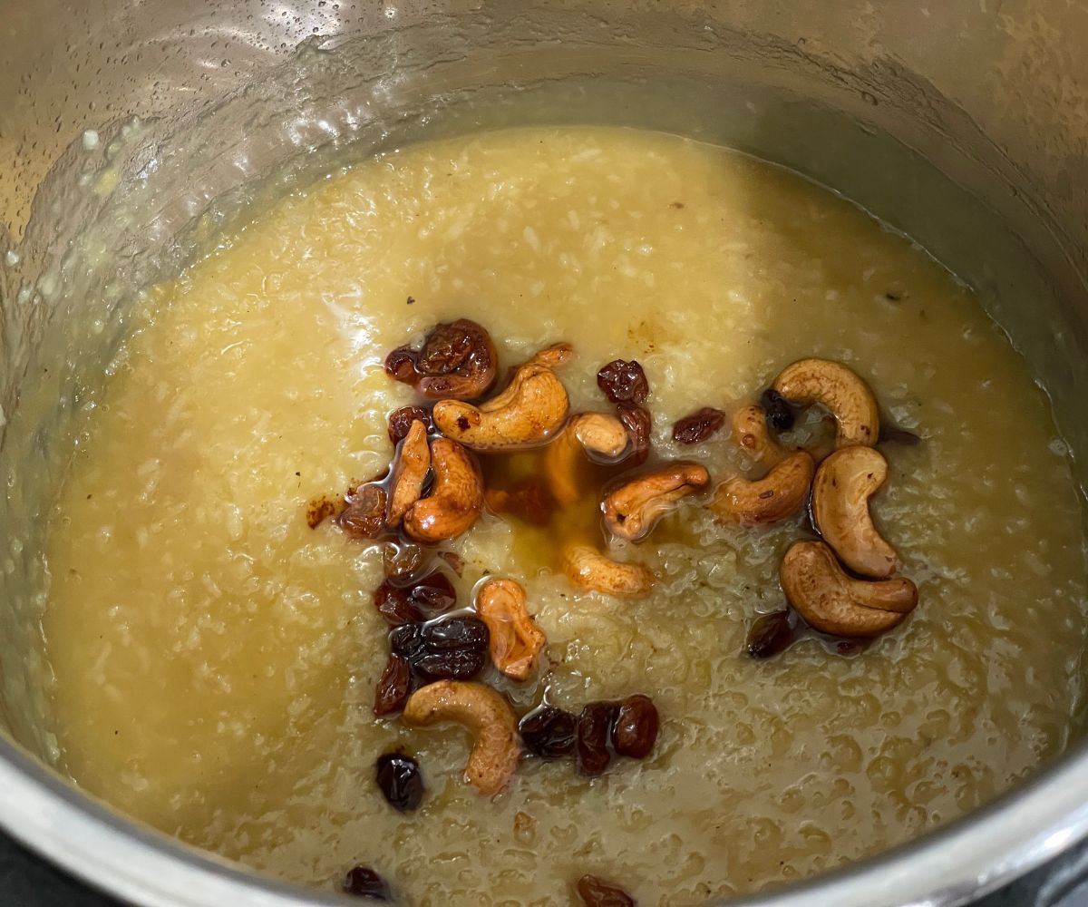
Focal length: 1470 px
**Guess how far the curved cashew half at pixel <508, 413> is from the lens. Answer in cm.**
It's 26.3 centimetres away.

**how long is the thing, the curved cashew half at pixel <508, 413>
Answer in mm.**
23 millimetres or so.

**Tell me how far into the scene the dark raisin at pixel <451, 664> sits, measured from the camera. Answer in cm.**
The depth is 24.8 centimetres.

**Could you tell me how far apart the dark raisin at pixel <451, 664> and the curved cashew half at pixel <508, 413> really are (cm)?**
Close to 4.6 centimetres.

